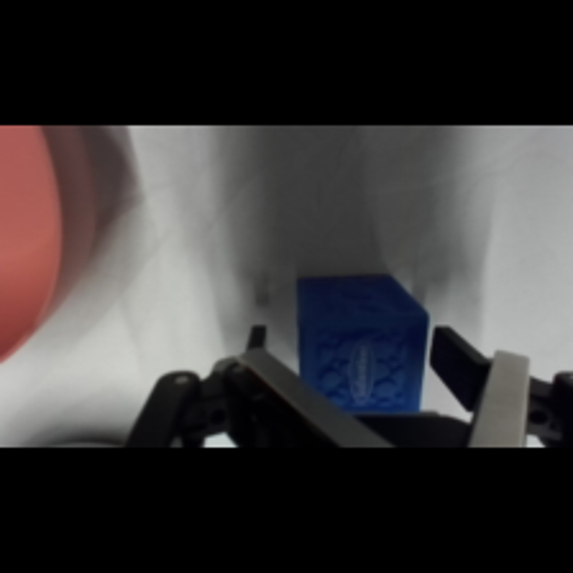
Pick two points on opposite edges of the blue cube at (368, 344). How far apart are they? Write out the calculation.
True size: about 5.2 cm
Endpoints: (300, 344), (425, 344)
Apparent size = 425 - 300 = 125 px
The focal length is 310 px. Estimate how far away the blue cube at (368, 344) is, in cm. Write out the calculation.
Distance = focal length * true size / apparent size = 310 * 5.2 / 125 = 12.9 cm
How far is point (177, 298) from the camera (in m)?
0.17
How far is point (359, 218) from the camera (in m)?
0.16
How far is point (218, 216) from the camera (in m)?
0.16
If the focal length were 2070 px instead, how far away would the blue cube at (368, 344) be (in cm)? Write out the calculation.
Distance = focal length * true size / apparent size = 2070 * 5.2 / 125 = 86.1 cm
